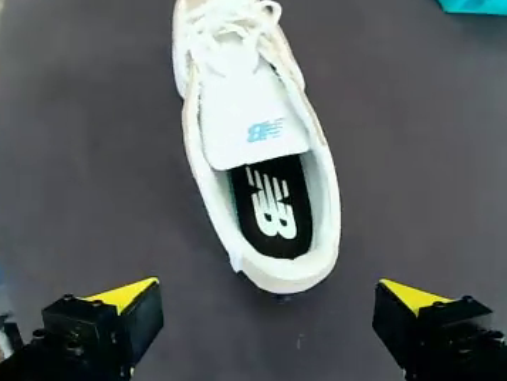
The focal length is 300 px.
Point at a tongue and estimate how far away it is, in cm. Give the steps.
Location: (250, 124)
Endpoints: (200, 127), (290, 106)
Apparent size = √((290 − 200)² + (127 − 106)²) = 92 px
True size ≈ 5.7 cm
Distance from the camera = focal length × true size / apparent size = 300 × 5.7 / 92 = 18.6 cm
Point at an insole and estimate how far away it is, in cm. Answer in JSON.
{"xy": [269, 188], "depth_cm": 23.1}
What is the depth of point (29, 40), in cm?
28.6
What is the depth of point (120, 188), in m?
0.268
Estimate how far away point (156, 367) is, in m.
0.247
